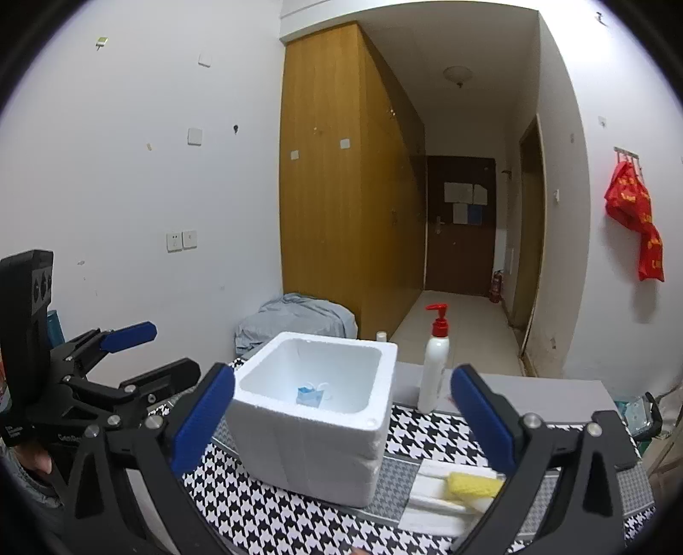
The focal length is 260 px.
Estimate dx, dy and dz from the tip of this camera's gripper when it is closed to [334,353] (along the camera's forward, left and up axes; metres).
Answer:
(0.240, 0.013, -0.054)

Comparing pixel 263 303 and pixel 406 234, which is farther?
pixel 406 234

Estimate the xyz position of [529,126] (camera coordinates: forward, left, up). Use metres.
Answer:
(1.497, -1.633, 1.436)

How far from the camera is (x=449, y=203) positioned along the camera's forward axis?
3431 mm

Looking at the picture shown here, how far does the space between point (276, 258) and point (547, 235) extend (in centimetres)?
199.7

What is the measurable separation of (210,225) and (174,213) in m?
0.230

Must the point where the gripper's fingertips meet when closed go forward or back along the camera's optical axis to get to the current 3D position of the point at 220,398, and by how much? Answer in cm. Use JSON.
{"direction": "back", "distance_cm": 3.7}

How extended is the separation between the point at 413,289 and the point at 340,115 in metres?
2.275

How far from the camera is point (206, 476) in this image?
0.269 meters

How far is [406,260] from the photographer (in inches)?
102.69

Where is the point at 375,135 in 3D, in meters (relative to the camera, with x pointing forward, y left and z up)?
(1.508, -0.217, 1.023)

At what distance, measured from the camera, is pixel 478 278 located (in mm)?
3497

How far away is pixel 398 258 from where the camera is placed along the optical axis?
2.324 meters

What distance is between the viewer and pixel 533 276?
2.167 meters

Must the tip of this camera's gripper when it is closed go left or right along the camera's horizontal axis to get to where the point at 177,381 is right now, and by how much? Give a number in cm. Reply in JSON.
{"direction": "left", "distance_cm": 9.7}

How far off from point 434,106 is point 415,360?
3.002m

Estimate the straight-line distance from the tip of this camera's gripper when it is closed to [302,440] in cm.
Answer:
14.9

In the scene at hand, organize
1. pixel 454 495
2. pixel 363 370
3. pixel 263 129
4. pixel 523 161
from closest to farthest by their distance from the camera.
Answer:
pixel 454 495
pixel 363 370
pixel 263 129
pixel 523 161

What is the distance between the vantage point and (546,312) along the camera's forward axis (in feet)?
4.644

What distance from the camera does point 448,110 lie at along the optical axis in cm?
265.8

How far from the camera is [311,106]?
137.9 centimetres

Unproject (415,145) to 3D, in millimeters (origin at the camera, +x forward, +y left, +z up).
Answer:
(2706, -879, 1734)

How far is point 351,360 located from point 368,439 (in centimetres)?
16.3

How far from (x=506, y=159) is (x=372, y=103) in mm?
2553

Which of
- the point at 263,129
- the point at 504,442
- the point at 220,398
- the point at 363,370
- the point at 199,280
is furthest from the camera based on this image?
the point at 263,129

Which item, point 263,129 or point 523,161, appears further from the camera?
point 523,161
